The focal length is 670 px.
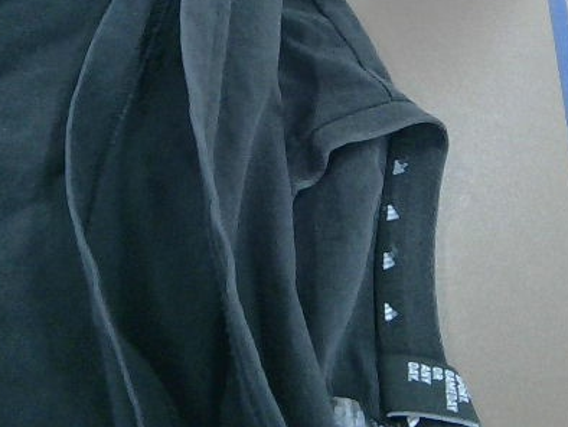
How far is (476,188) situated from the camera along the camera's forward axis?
287mm

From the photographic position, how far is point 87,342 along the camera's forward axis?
0.228 metres

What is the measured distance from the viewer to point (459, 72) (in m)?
0.310

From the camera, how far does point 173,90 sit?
26.8 cm

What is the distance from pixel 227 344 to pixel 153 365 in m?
0.026

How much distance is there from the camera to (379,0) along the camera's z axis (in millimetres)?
318

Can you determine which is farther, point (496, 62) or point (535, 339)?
point (496, 62)

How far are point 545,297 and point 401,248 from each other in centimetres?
6.3

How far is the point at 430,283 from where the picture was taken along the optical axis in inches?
10.18

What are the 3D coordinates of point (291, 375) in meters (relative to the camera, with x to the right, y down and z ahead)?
(0.003, 0.052, 0.217)

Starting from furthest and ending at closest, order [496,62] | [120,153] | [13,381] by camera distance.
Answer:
[496,62]
[120,153]
[13,381]

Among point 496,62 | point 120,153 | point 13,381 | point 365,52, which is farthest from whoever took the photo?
point 496,62

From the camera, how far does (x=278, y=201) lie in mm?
254

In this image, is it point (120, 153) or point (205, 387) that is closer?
point (205, 387)

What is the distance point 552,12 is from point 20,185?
0.266 meters

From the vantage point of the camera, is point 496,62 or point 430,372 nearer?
point 430,372

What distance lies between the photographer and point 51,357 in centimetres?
22.3

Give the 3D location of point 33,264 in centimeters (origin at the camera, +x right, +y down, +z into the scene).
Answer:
(-8.8, 1.8, 23.5)

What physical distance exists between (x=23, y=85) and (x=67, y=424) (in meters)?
0.131

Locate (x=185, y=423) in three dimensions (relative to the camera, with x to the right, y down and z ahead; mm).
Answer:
(-32, 68, 222)

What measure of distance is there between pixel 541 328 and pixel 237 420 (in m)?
0.128

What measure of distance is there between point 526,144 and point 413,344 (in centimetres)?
11.3

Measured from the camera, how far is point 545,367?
0.260m
